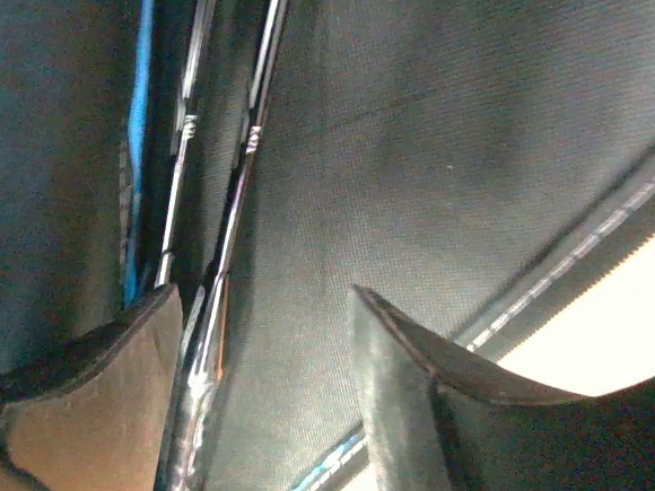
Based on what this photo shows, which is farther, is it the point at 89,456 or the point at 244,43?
the point at 244,43

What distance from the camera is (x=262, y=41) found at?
14.8 centimetres

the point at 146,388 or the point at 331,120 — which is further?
the point at 331,120

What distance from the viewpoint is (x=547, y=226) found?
0.154 m

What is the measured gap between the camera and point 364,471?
0.231 metres

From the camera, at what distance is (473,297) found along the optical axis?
17.4 cm

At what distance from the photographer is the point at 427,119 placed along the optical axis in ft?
0.503

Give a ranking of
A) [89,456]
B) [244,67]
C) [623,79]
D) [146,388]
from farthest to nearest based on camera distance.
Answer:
[244,67]
[623,79]
[146,388]
[89,456]

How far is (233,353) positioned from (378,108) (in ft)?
0.421

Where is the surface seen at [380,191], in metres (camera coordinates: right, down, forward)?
(0.017, -0.019, 0.169)

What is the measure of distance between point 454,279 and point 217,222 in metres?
0.089

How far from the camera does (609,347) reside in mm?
161

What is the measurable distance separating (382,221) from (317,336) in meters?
0.062

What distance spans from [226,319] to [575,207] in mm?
136

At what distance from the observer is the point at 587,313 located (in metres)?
0.160

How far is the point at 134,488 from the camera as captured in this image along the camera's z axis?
0.098m

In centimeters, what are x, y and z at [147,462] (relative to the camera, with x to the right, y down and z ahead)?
(-4.2, 5.0, 10.8)

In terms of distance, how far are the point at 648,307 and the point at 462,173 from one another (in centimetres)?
6.5

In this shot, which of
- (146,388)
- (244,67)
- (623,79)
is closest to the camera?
(146,388)

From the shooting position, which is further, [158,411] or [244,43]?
[244,43]

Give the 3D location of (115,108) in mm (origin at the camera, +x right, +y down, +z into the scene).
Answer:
(-74, -48, 160)

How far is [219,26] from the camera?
0.484 feet

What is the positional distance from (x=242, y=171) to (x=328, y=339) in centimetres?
8.0
